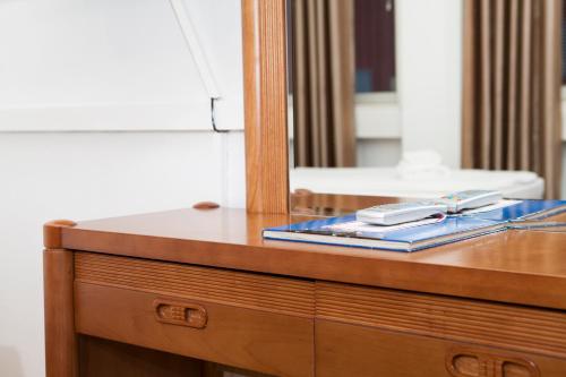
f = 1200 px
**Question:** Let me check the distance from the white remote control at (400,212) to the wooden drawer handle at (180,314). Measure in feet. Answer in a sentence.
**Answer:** The estimated distance from the wooden drawer handle at (180,314) to the white remote control at (400,212) is 1.2 ft.

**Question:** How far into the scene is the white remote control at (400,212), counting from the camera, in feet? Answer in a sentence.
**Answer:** The photo places the white remote control at (400,212) at a depth of 5.7 ft.

